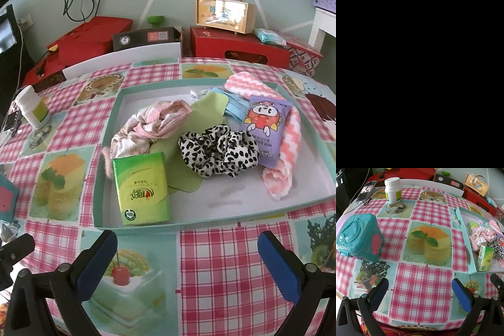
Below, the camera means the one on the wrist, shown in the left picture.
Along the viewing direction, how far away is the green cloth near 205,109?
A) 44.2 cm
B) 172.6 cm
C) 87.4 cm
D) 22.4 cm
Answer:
D) 22.4 cm
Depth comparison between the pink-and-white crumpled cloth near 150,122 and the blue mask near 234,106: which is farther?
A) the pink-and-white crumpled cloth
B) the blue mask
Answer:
B) the blue mask
